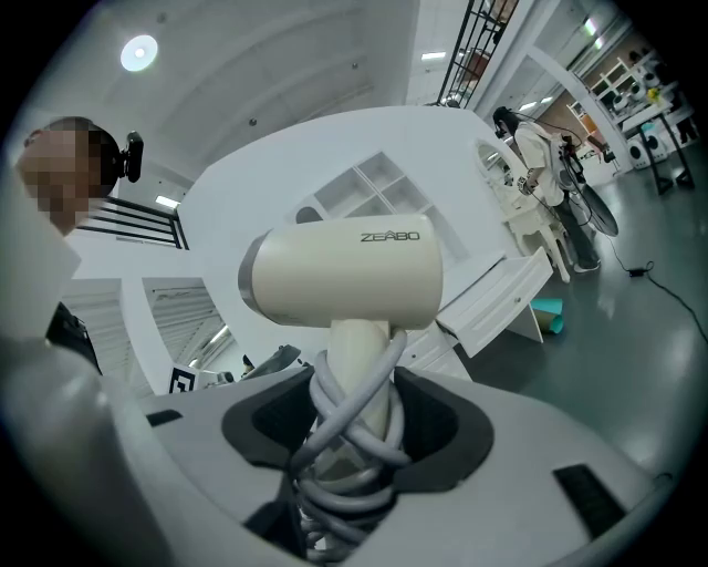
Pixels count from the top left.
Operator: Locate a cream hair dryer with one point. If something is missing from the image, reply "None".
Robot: <343, 272>
